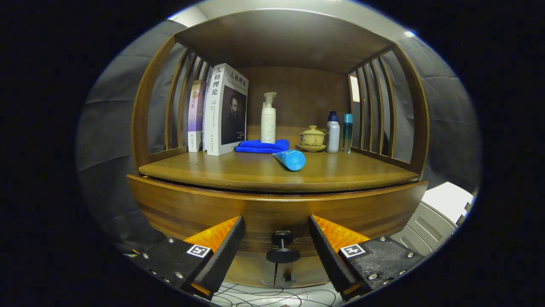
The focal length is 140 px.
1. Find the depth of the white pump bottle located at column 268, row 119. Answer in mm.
Estimated at 377 mm.
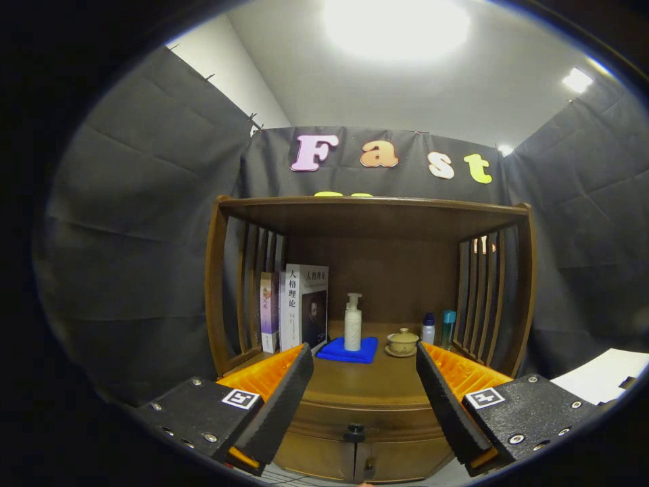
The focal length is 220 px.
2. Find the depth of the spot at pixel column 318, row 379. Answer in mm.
Estimated at 368 mm.
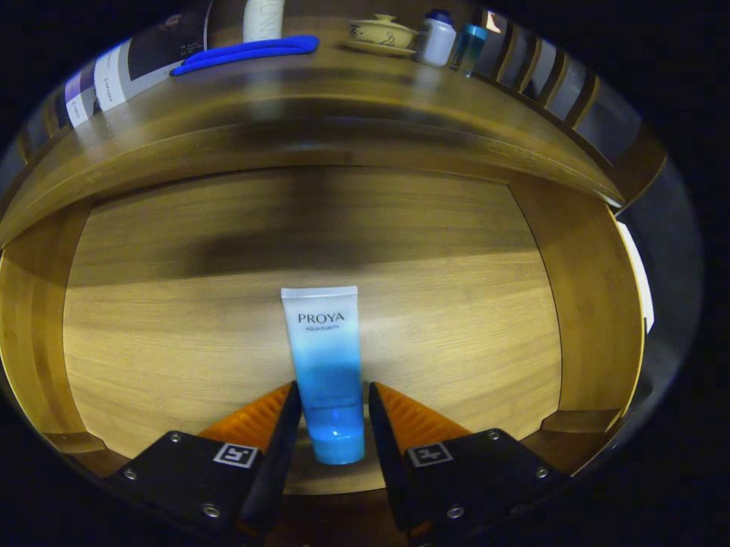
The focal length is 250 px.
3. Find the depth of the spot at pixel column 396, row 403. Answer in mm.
Estimated at 113 mm.
